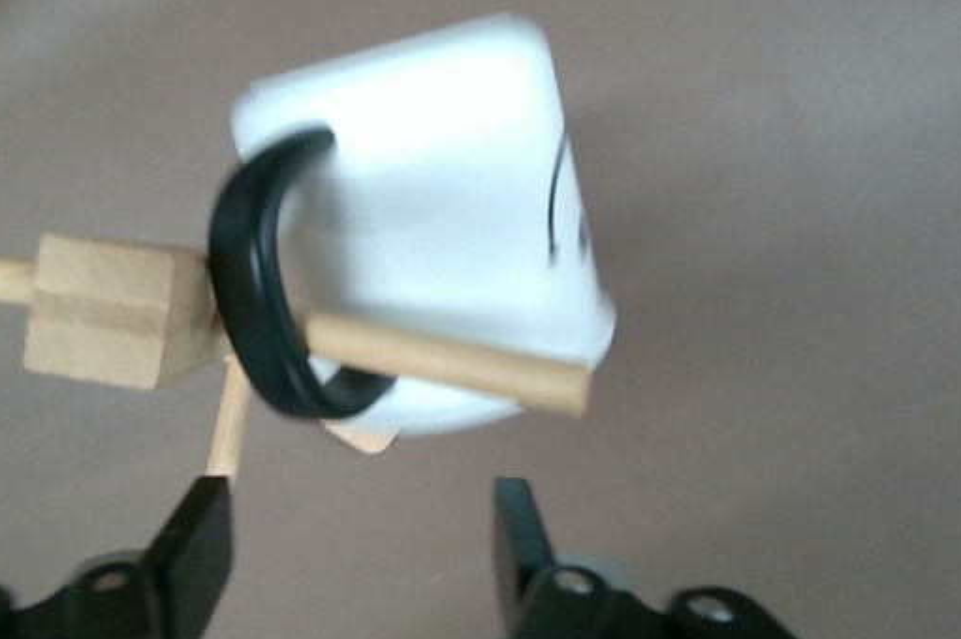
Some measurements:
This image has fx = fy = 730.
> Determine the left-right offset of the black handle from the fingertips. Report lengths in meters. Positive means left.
0.022
